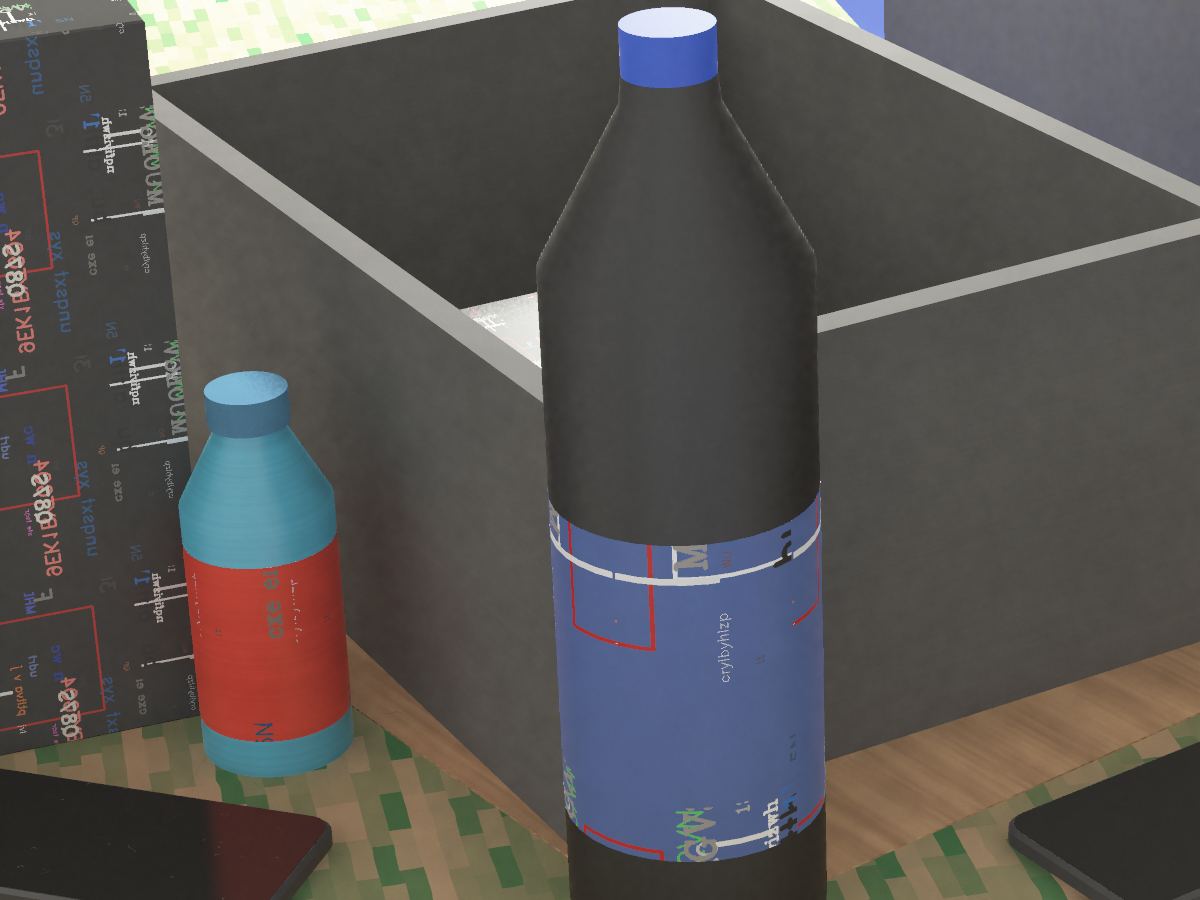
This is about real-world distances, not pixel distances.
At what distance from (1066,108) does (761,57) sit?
3.147 ft

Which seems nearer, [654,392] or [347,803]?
[654,392]

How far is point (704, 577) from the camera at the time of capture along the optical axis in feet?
3.493

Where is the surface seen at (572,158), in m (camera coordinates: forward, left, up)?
(1.559, 0.013, 0.134)

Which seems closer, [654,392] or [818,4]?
[654,392]

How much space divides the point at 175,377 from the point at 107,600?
91 millimetres

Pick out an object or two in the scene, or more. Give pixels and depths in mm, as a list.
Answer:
- bottle (684,497): 1053 mm

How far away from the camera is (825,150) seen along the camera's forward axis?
1501 mm

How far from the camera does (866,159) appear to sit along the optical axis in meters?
1.471

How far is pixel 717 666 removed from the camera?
42.46 inches

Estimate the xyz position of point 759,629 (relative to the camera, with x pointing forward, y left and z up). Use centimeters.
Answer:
(107.9, -5.1, -5.7)

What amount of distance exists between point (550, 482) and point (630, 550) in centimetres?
4.0

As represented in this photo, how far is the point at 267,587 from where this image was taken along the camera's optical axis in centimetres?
121.8

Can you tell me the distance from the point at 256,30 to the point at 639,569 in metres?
1.070

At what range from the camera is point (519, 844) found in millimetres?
1200

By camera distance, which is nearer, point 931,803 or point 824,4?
point 931,803

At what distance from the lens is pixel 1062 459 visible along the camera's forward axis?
1.245m

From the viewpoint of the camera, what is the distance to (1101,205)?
4.334 feet
